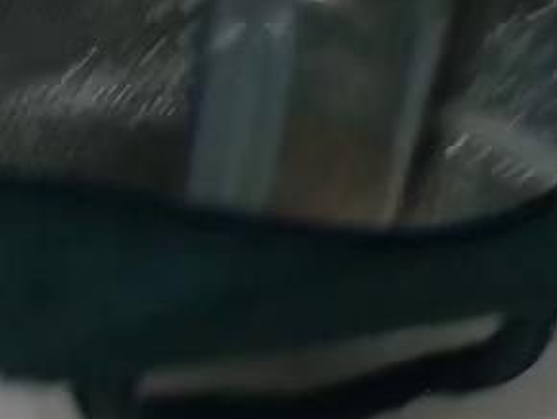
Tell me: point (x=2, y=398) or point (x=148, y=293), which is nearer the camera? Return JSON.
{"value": "point (x=148, y=293)"}
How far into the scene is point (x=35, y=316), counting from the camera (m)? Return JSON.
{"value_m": 0.28}
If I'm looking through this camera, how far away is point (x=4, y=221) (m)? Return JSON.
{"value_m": 0.27}
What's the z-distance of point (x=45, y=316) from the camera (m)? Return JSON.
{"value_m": 0.28}
